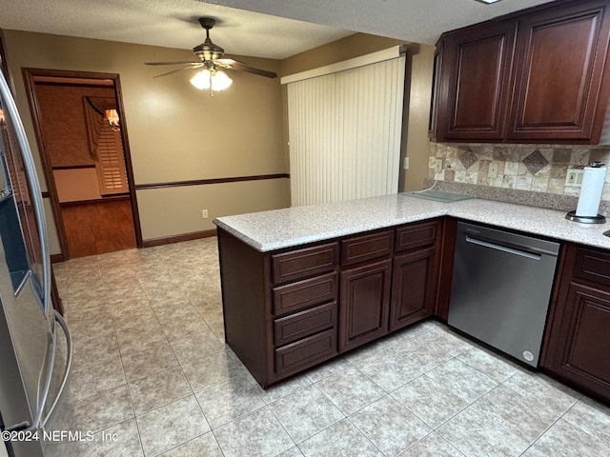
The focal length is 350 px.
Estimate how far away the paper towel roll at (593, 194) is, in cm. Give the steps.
Edges: (594, 164), (584, 217)
True span ~ 30.3 cm
Span in the image = sqrt((594 - 584)**2 + (217 - 164)**2) = 54 px
Distance from the camera = focal length * true span / span in the image = 350 * 30.3 / 54 = 196.4 cm
